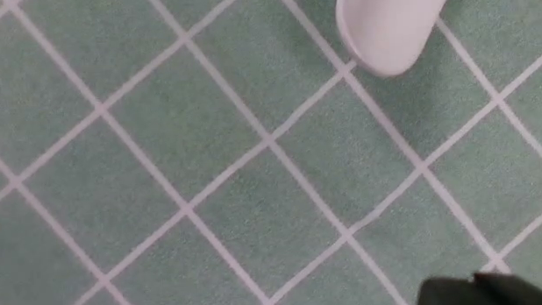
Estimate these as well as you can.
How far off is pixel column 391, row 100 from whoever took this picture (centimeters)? 30.8 centimeters
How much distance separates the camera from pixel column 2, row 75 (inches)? 10.6 inches
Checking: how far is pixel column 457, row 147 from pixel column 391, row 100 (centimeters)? 3.3 centimeters
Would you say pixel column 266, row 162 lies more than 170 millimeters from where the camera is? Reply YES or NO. YES
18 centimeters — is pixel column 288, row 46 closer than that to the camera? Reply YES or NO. NO
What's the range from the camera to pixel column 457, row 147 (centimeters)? 31.7 centimeters
